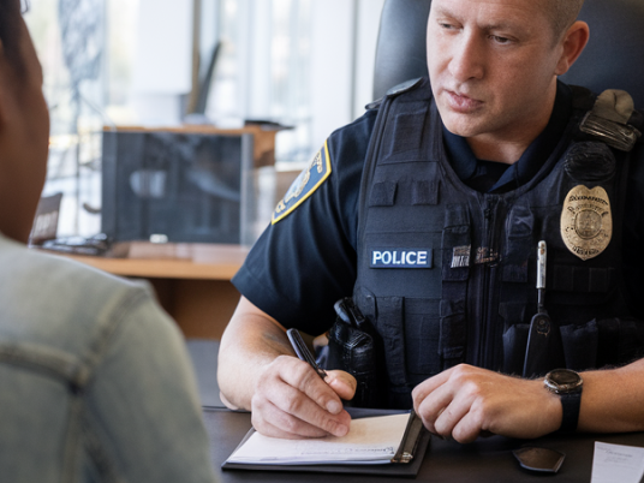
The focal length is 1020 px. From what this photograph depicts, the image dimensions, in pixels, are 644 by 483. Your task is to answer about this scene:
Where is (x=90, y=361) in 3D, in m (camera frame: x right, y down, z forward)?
(-0.12, 0.06, 0.55)

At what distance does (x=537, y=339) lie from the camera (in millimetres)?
1338

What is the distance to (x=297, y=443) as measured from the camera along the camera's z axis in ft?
3.58

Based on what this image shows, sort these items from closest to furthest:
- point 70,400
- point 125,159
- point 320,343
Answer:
point 70,400
point 320,343
point 125,159

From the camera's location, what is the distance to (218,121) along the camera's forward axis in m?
4.34

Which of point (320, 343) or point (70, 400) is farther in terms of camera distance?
point (320, 343)

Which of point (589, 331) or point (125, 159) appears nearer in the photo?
point (589, 331)

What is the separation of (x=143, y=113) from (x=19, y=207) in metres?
4.37

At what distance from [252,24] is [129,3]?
8.24 feet

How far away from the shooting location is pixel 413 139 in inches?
59.7

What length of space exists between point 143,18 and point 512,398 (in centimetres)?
527

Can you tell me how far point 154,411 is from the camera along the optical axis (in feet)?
1.88

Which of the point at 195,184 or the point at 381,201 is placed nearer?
the point at 381,201

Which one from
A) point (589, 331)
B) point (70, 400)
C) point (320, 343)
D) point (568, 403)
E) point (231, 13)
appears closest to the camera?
point (70, 400)

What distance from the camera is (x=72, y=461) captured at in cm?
54

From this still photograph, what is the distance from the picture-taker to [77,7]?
16.9ft

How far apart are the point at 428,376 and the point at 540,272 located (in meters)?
0.22

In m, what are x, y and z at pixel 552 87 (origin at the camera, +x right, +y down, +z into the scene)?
(0.35, -0.23, 1.52)

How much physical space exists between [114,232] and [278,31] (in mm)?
6469

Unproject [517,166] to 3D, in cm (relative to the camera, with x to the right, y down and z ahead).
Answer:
(28, -11, 147)

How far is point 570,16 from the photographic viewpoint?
1.51 m

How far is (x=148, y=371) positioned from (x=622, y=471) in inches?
24.1

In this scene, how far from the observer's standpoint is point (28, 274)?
22.5 inches
